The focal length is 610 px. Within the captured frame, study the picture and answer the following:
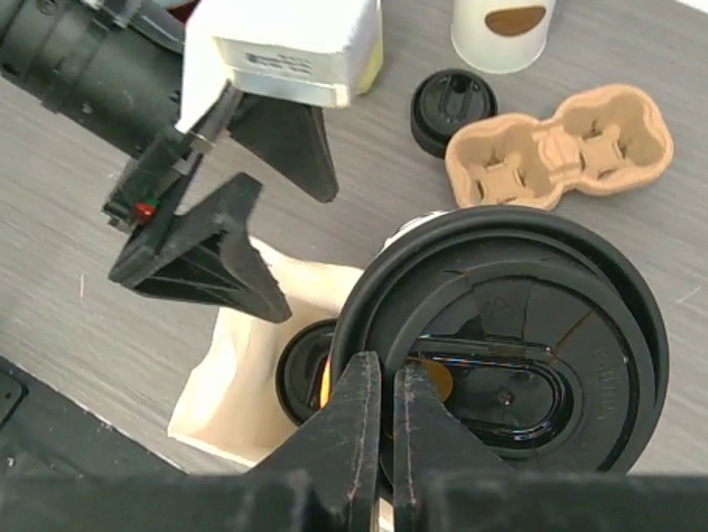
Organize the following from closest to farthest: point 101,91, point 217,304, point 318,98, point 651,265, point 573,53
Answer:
1. point 318,98
2. point 101,91
3. point 217,304
4. point 651,265
5. point 573,53

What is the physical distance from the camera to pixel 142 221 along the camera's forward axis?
0.886 ft

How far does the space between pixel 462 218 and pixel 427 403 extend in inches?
1.99

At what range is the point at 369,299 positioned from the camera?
14.5 centimetres

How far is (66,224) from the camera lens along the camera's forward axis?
676mm

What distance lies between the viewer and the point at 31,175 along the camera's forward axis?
0.700 meters

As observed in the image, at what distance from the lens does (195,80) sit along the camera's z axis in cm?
21.1

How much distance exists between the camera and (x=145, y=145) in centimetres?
24.8

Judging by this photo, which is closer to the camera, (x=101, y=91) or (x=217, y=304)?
(x=101, y=91)

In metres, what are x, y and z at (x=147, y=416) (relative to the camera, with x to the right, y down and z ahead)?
(-0.200, 0.147, 0.599)

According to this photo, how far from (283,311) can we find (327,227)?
1.105 ft

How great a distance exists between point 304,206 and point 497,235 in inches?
20.43

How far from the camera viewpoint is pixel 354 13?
0.182 m

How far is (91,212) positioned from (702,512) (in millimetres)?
715

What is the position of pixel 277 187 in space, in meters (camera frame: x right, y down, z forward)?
(-0.080, -0.082, 0.660)

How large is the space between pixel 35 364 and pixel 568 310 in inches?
24.49

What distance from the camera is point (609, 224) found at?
1.983ft

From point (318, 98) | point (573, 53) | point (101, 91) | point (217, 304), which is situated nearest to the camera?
point (318, 98)

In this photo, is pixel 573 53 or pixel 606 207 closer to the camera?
pixel 606 207

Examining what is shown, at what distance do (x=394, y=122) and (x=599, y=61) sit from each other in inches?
9.34

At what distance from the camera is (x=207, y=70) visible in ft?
0.685

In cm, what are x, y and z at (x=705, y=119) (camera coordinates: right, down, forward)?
(37.4, -15.7, 62.8)

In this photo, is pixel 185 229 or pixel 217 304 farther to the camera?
pixel 217 304
